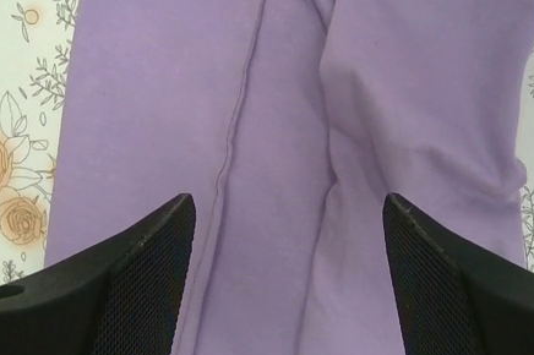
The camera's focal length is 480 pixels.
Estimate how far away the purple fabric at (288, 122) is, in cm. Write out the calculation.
True size ~ 23.9 cm
Edges: (69, 87), (515, 159)
Size in the image = sqrt((515 - 69)**2 + (159 - 87)**2) = 452 px
Depth = focal length * true size / size in the image = 480 * 23.9 / 452 = 25.4 cm
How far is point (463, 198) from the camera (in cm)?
24.4
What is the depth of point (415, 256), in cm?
11.1
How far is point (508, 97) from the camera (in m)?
0.240
